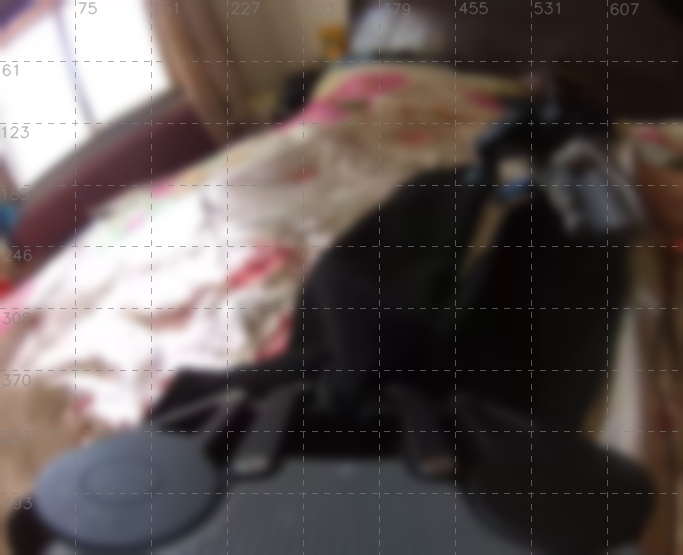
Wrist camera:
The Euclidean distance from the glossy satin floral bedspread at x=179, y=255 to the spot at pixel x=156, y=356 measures twenty-one centimetres.
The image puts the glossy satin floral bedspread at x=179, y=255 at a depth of forty-five centimetres.
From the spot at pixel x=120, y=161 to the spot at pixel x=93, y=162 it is nineteen centimetres.
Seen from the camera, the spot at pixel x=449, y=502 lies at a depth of five centimetres.
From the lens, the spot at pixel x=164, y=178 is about one hundred sixty centimetres away.
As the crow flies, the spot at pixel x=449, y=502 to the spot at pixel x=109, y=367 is thirty-seven centimetres.
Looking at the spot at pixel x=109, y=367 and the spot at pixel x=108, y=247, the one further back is the spot at pixel x=108, y=247.
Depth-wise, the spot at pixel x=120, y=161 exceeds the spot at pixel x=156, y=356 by one hundred seventeen centimetres.
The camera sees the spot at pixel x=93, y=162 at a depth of one hundred thirty-six centimetres.
